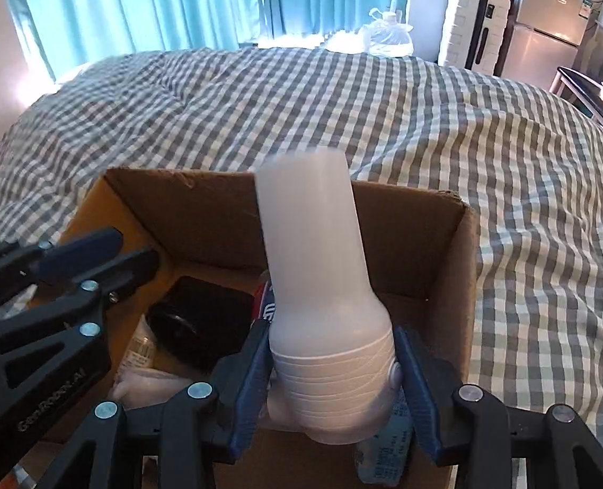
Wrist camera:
how far away is the white bottle at x=314, y=271 from the camera in this shot
(Unit: cm) Answer: The camera is 9 cm from the white bottle at x=314, y=271.
Please tell me the depth of the surface at x=205, y=345 as seen from the camera. (Unit: cm) Answer: 20 cm, roughly.
Find the distance between the surface at x=395, y=37 and the camera. (Unit: cm) Answer: Around 120 cm.
